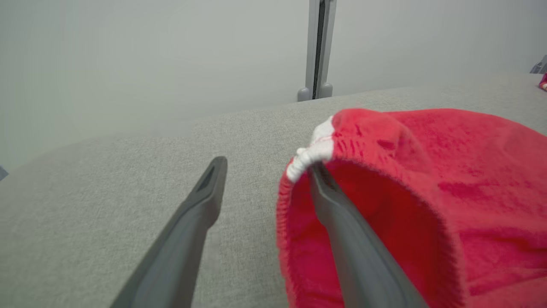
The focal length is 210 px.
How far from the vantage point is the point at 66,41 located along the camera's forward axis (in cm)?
46.3

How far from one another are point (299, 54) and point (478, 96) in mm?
421

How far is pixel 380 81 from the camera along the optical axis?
0.72m

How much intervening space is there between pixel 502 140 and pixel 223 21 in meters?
0.56

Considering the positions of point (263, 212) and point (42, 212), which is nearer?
point (263, 212)

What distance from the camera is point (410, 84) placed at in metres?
0.75

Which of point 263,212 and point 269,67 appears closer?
point 263,212

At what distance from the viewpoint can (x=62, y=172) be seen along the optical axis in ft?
0.83

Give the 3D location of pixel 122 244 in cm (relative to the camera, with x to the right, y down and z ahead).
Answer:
(-12.1, 7.9, 16.6)

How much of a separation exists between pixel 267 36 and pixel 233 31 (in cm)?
8.9

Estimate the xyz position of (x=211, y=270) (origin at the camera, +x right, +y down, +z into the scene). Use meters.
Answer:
(-0.042, 0.087, 0.145)

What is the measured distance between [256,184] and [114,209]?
0.450ft

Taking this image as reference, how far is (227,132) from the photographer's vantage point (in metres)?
0.29

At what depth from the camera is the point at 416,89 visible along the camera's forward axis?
360mm

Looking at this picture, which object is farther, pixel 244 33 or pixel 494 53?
pixel 494 53

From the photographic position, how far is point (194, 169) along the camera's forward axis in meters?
0.23

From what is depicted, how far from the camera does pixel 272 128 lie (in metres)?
0.28
